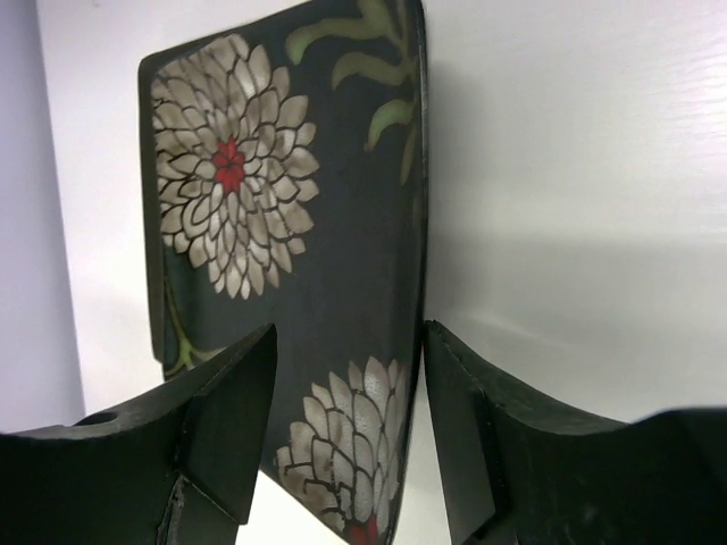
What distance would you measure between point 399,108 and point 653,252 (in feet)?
0.32

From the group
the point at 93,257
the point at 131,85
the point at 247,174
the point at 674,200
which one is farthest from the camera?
the point at 93,257

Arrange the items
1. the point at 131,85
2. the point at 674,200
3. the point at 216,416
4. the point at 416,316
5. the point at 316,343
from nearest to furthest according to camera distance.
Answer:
the point at 216,416, the point at 674,200, the point at 416,316, the point at 316,343, the point at 131,85

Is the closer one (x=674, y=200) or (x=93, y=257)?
(x=674, y=200)

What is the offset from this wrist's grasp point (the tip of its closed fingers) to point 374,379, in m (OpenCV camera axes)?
(0.009, 0.022, 0.027)

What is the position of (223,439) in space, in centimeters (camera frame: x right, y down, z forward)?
(-3.0, 3.5, 9.5)

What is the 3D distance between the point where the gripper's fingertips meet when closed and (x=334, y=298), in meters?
0.04

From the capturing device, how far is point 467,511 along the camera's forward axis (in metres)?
0.09

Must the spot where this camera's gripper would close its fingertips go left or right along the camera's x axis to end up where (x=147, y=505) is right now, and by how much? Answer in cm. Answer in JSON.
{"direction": "left", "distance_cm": 2.6}

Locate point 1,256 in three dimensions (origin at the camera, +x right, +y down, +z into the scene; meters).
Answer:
(-0.359, -0.019, 0.437)

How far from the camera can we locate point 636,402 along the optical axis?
5.89 inches

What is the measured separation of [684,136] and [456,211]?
0.08 meters

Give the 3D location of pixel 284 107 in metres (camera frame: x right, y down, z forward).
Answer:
(-0.036, -0.074, 0.197)

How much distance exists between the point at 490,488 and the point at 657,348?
4.09 inches

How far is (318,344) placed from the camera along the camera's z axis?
0.661 feet

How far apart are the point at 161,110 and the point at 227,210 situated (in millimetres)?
71

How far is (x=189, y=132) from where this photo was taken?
0.25 m

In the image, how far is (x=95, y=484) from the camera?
0.05 meters

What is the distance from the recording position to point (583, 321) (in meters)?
0.16

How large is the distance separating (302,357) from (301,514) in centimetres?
12.7

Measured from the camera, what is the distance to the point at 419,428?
0.20m

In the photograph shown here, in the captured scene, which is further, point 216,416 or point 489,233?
point 489,233

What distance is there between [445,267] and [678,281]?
0.08 meters

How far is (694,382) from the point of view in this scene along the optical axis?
0.454 feet

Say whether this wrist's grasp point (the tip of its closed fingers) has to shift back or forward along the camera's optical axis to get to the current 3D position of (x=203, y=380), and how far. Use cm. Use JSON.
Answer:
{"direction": "back", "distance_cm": 5.4}

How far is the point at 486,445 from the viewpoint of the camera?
73 millimetres

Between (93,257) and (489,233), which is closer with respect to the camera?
(489,233)
